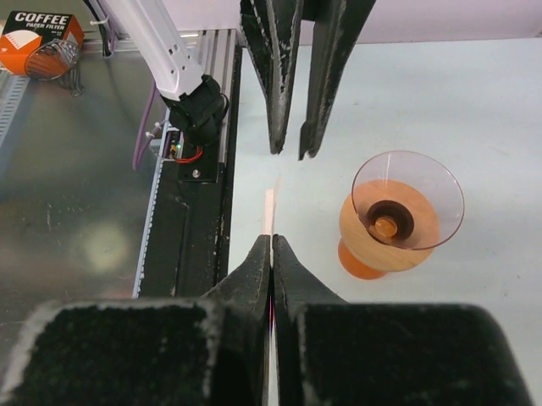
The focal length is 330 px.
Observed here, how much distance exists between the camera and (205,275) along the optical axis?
531 millimetres

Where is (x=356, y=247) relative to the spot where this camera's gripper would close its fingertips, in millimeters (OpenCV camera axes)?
(98, 34, 247)

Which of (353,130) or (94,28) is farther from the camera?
(94,28)

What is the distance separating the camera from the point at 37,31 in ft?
2.297

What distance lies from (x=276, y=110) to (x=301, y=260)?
1.358 feet

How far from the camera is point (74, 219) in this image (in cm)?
58.8

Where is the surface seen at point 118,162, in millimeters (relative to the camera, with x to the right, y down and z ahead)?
(-302, -81, 634)

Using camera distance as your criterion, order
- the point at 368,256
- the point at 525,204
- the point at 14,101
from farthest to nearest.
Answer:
the point at 14,101 > the point at 525,204 > the point at 368,256

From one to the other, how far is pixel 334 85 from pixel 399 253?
0.299 m

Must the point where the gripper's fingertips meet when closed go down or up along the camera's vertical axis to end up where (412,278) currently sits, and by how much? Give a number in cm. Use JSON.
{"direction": "down", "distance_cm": 9.8}

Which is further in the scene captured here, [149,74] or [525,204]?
[149,74]

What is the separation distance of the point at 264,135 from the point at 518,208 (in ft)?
1.514

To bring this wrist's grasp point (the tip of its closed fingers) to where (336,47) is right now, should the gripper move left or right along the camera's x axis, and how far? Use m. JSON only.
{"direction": "right", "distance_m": 0.026}

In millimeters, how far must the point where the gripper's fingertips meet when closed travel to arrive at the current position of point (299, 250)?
398

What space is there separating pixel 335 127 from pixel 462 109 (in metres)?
0.254

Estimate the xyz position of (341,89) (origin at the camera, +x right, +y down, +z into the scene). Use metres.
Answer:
(0.138, -0.240, 0.683)

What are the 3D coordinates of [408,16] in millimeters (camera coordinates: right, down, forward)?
(301, -425, 737)

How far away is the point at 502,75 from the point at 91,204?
85.0cm

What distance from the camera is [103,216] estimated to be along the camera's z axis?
587 mm

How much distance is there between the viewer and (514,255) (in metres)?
0.517

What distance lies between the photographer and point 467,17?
2.412 feet

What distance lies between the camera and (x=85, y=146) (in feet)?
2.154

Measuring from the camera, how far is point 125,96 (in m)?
0.708

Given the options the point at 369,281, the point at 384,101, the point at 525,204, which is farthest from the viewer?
the point at 384,101

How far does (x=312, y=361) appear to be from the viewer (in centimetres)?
3.2

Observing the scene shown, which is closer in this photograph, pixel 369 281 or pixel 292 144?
pixel 369 281

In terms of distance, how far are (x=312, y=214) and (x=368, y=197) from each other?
6.21 inches
